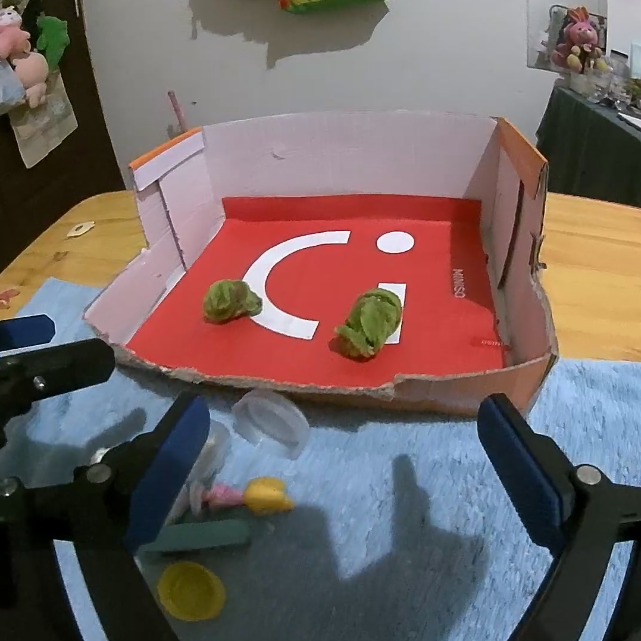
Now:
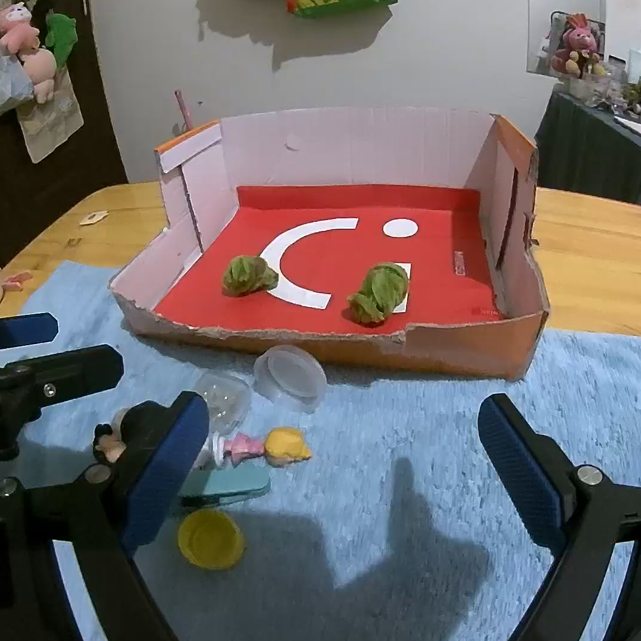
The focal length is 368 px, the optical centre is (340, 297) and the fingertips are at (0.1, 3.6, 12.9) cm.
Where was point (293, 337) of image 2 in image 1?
[269, 386]
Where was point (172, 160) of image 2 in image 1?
[148, 175]
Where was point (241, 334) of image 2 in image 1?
[215, 380]
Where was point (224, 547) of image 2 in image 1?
[205, 600]
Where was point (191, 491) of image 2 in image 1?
[169, 545]
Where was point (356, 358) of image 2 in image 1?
[342, 400]
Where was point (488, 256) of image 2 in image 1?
[490, 273]
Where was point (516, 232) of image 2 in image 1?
[522, 253]
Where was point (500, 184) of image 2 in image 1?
[503, 195]
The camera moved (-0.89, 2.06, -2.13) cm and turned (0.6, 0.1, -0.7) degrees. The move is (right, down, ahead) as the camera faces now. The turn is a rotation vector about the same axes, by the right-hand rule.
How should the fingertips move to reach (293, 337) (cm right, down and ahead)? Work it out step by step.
In image 1: (269, 386)
Lens distortion: small
Without the rotation = (269, 386) rotated by (-0.6, -0.1, 0.7) degrees = (267, 389)
Parallax in y = 389 − 337 = 52 px
Pixels from centre = 389 − 297 = 92 px
Depth = (focal length × move down − pixels from centre × move ahead) ÷ parallax = (368 × 2.06 − 92 × (-2.13)) ÷ 52 = (758.08 − (-195.96)) ÷ 52 = 954.04 ÷ 52 = 18.3 cm
Right of the camera = (x − centre x) × depth ÷ focal length = (293 − 340) × 18.3 ÷ 368 = -2.3 cm
Down from the camera = (y − centre y) × depth ÷ focal length = (337 − 297) × 18.3 ÷ 368 = 2.0 cm
Offset = (right, down, depth) − fingertips = (-2.3, 2.0, 18.3) − (0.1, 3.6, 12.9) = (-2.4, -1.6, 5.4) cm
Would closing now pinch that exact spot? no
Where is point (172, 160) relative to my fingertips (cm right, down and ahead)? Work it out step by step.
In image 1: (148, 175)
Lens distortion: too large to triangulate
Depth ≈ 26.8 cm
Right of the camera ≈ -14.0 cm
Down from the camera ≈ -11.4 cm
Offset = (right, down, depth) − fingertips = (-14.0, -11.4, 26.8) − (0.1, 3.6, 12.9) = (-14.1, -15.0, 13.9) cm
Would closing now pinch that exact spot? no
